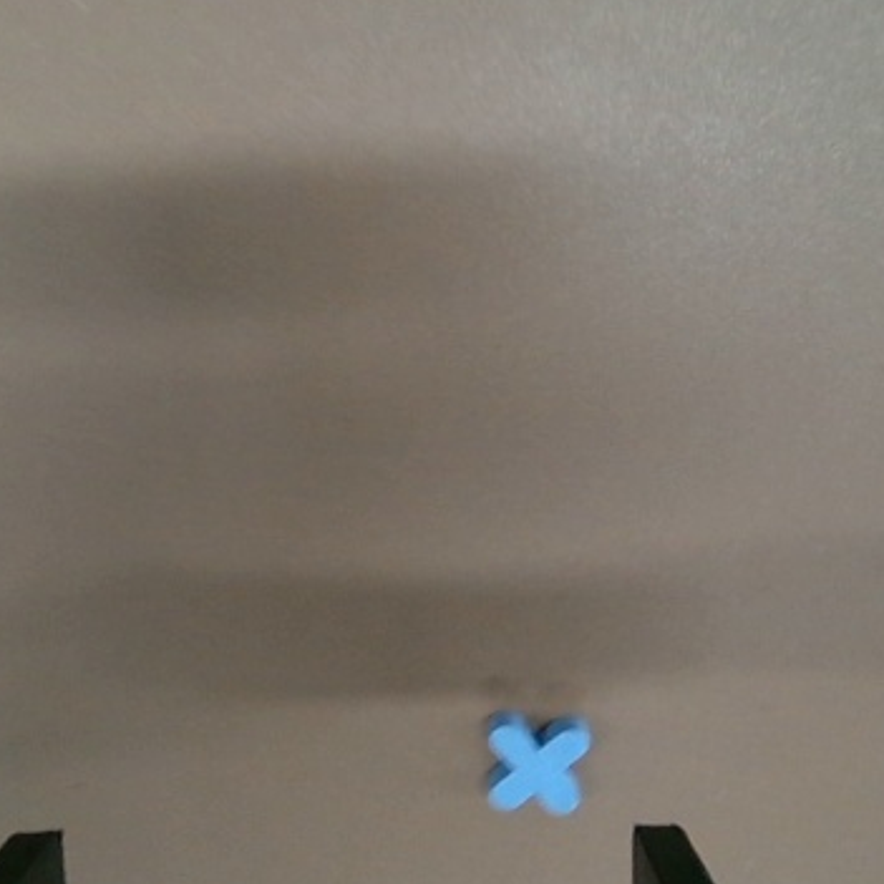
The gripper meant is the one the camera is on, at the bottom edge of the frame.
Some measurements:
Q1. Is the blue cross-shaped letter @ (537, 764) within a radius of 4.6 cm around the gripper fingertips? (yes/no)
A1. No.

